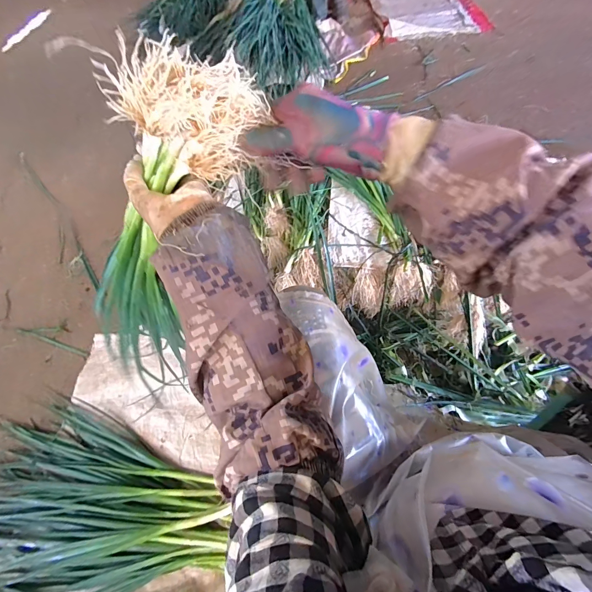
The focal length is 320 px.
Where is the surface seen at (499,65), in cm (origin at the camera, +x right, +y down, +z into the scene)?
(114.8, -130.1, 178.8)

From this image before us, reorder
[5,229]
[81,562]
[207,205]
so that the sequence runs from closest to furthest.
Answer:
[207,205] → [81,562] → [5,229]

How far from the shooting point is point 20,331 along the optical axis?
39.29 inches

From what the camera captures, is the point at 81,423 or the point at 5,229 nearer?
the point at 81,423

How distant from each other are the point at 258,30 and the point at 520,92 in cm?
141.5

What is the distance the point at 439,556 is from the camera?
239mm

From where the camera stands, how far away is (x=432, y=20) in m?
1.97

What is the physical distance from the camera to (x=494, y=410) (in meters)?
0.74

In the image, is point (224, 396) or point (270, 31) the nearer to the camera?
point (224, 396)

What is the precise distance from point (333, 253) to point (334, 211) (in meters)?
0.13

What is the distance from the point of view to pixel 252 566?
182 millimetres

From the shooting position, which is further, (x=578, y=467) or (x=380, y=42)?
(x=380, y=42)

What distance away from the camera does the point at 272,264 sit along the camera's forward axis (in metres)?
0.82

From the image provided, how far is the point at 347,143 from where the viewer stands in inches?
10.08

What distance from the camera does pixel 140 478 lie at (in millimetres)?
742

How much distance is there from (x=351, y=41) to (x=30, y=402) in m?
2.36

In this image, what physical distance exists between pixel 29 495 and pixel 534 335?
1.01 metres

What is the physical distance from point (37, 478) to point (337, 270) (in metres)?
0.86

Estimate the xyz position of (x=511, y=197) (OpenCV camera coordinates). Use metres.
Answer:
(0.151, -0.069, 0.223)

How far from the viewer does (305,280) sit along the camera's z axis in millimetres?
778

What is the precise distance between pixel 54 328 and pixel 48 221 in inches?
22.09

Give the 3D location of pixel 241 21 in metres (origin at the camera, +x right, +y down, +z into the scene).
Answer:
(-0.278, -1.388, 1.606)

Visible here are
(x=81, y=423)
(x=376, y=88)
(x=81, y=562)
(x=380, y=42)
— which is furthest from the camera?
(x=380, y=42)
